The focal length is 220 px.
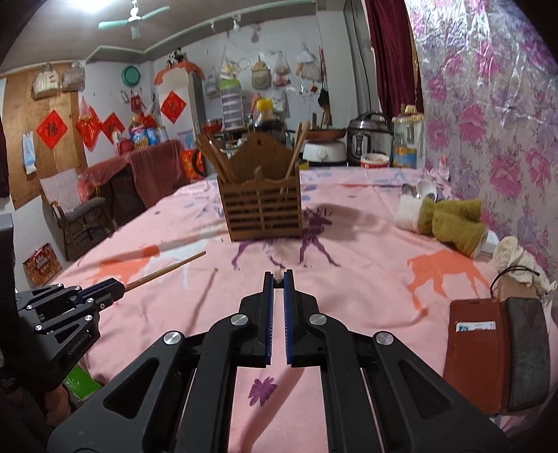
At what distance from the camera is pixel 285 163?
398 mm

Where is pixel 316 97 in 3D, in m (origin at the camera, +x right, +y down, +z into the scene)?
(0.442, -1.475, 2.194)

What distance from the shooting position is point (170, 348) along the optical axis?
60mm

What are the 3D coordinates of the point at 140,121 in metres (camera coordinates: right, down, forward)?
(-1.345, -0.985, 1.579)

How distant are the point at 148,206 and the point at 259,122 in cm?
176.1

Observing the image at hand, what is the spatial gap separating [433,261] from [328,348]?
0.996 ft

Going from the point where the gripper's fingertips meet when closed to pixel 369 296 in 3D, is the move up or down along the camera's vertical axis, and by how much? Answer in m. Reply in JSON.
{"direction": "down", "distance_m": 0.055}

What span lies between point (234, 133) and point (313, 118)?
0.94 m

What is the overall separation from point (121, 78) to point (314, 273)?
3425 mm

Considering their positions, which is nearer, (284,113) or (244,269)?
(244,269)

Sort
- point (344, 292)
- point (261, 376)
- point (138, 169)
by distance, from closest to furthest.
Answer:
point (261, 376), point (344, 292), point (138, 169)

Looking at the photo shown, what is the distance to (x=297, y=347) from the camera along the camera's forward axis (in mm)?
68

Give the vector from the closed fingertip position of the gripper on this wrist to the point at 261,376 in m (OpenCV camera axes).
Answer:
(-0.018, 0.108, 0.035)

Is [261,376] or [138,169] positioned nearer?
[261,376]

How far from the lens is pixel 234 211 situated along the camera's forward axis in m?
0.39

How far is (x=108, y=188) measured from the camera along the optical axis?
171.9 cm

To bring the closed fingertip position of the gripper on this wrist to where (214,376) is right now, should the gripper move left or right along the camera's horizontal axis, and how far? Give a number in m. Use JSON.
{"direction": "left", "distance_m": 0.021}

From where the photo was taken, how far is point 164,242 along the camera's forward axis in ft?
1.33

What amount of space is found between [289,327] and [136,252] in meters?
0.43

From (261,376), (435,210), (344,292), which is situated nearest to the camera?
(261,376)

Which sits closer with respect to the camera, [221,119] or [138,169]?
[138,169]

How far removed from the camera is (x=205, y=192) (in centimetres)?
74.5

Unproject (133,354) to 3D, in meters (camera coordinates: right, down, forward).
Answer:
(-0.176, 0.159, 0.178)

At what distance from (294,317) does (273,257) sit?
267mm

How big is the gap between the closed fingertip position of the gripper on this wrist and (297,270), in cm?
18.9

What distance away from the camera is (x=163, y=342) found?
0.06 meters

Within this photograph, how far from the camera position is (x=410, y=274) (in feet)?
0.85
